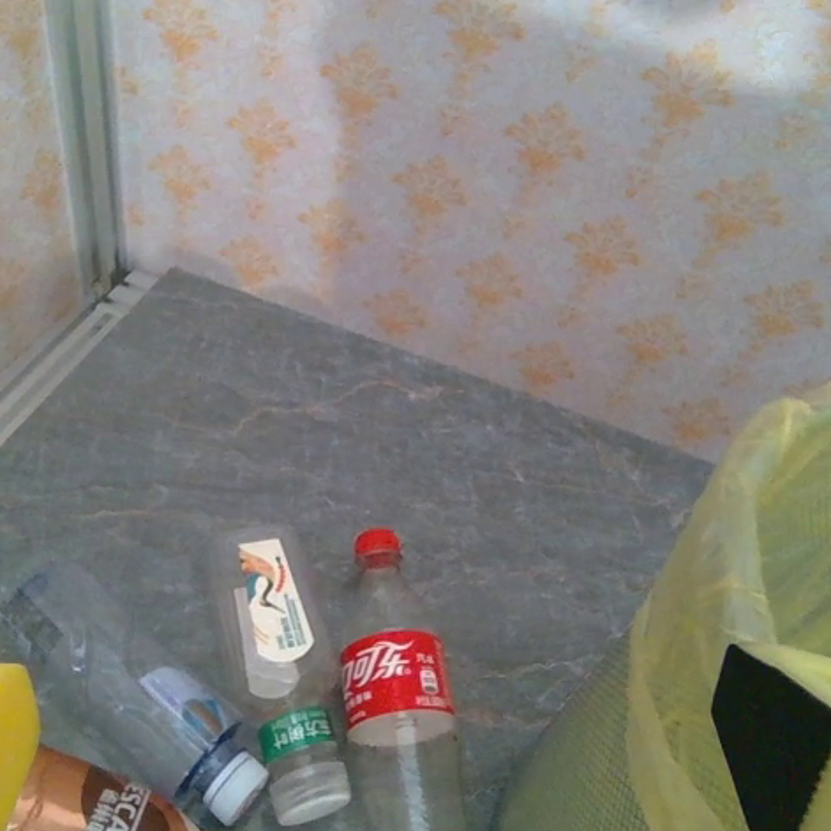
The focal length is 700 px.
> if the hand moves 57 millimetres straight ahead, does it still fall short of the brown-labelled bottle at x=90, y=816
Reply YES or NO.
YES
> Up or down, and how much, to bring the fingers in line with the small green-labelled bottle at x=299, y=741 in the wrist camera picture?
234 millimetres down
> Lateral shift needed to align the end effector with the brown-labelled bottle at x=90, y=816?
126 millimetres to the left
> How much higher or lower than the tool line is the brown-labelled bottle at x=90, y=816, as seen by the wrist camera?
221 millimetres down
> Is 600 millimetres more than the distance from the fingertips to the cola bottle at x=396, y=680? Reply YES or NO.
YES
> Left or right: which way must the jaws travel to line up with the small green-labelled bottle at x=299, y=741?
left
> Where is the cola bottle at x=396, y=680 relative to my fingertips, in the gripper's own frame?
13 millimetres to the right, then 218 millimetres down, then 211 millimetres forward
